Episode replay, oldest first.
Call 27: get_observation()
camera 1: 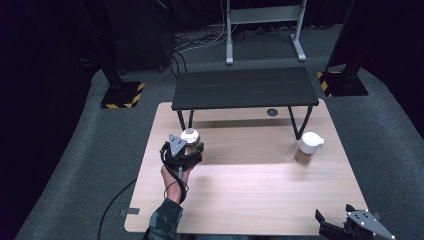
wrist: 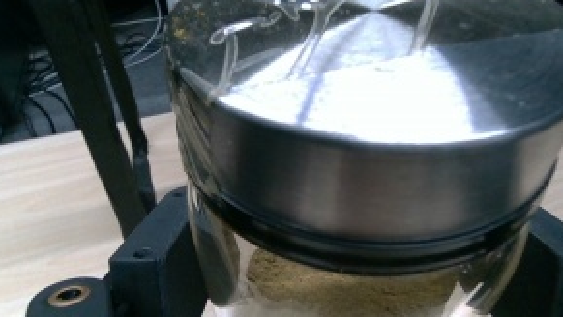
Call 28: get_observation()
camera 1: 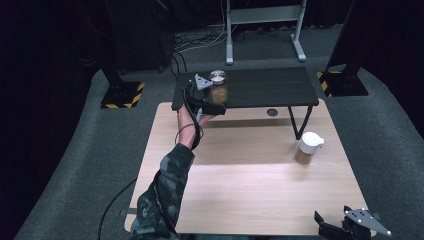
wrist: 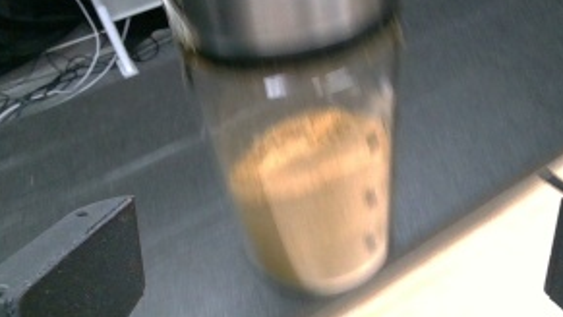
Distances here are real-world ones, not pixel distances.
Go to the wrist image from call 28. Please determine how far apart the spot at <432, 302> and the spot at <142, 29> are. 181.8 cm
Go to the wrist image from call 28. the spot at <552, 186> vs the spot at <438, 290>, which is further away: The spot at <552, 186>
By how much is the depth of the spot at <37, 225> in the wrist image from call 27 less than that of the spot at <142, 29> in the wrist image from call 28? 155.6 cm
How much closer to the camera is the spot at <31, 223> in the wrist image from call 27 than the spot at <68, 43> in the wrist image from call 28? 153.8 cm
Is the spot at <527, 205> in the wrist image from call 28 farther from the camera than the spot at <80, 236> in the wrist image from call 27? Yes
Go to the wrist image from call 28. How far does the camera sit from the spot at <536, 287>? 33.8 cm
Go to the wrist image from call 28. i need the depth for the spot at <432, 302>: 34.2 cm
